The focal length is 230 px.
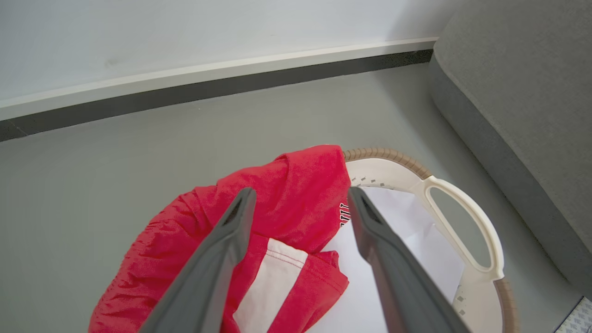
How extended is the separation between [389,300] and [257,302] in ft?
0.613

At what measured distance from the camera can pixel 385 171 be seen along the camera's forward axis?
26.6 cm

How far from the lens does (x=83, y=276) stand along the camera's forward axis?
280mm

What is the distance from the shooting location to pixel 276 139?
1.391ft

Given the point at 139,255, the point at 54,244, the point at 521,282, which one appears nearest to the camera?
the point at 139,255

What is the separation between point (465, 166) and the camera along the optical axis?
0.462m

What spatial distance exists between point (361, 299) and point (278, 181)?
6.96 inches

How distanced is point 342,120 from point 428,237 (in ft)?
0.939

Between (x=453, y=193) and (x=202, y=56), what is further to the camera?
(x=202, y=56)

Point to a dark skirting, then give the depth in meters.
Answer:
[184,88], 0.403 meters

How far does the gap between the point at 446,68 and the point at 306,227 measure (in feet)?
1.369

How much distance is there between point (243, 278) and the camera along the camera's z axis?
218 millimetres

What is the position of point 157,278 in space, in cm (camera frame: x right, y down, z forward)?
(-9.9, 7.3, 15.8)

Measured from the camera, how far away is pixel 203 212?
7.44 inches

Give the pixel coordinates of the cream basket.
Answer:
(480,231)

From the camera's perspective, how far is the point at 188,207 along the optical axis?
0.184 m

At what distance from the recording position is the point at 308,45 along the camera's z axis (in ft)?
1.422

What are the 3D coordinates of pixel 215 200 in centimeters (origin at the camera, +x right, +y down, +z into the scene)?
(-6.8, 2.0, 19.0)

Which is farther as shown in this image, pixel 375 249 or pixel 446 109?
pixel 446 109
